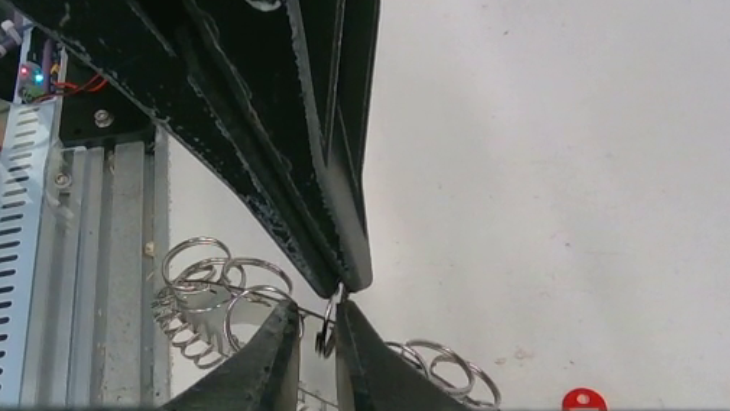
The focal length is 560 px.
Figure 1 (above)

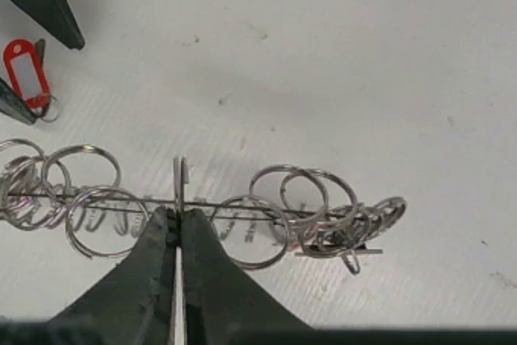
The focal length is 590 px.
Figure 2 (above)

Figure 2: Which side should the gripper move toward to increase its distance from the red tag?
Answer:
right
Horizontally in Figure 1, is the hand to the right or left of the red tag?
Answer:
left
